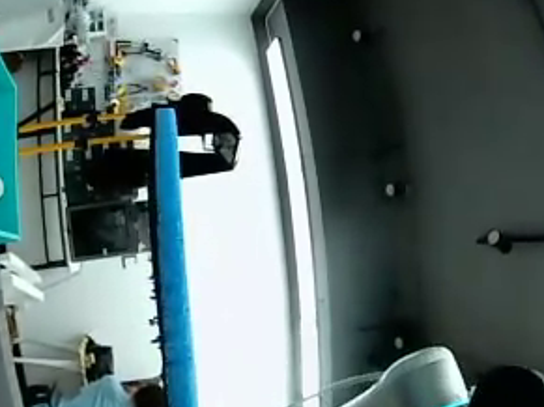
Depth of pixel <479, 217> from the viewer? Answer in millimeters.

2456mm

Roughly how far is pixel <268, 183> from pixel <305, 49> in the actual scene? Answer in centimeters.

132.0cm

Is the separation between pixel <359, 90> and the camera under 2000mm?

no

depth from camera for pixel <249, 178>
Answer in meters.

3.489m

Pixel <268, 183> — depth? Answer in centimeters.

355.8cm

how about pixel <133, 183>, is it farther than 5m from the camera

no

